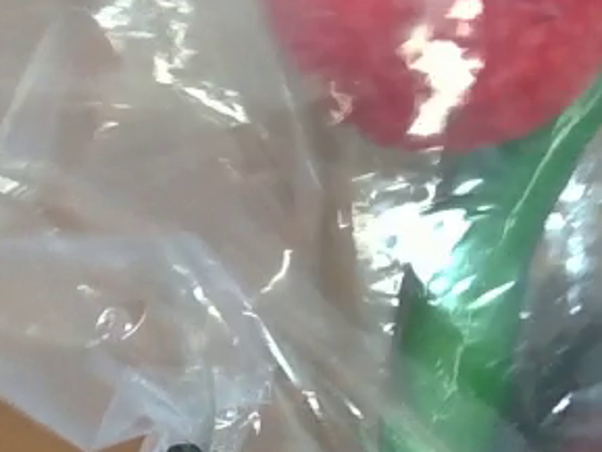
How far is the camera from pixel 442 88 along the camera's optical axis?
171 mm

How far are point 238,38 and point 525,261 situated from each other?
8.2 cm

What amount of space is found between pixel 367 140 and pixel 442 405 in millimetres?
72

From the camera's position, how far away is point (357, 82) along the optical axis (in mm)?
177

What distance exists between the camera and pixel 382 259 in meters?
0.198

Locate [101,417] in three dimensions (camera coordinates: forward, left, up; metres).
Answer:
(0.234, 0.059, -0.057)

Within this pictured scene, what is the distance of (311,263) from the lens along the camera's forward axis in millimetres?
203

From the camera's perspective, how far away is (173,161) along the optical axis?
7.75 inches

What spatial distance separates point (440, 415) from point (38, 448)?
0.128 meters

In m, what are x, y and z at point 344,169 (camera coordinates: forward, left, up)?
(0.191, -0.010, 0.013)

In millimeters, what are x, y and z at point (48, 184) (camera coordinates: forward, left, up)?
(202, 63, 10)

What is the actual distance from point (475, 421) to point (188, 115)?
0.105 m

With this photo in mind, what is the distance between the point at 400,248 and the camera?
0.196m

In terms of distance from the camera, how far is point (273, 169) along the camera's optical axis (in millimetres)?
195

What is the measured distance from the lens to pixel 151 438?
0.229 metres

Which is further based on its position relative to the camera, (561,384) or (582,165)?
(561,384)

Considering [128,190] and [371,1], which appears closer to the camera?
[371,1]

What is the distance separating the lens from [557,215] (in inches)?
7.29

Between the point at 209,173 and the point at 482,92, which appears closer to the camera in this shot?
the point at 482,92

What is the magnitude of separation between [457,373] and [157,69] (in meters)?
0.104

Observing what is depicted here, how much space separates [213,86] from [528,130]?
0.228ft
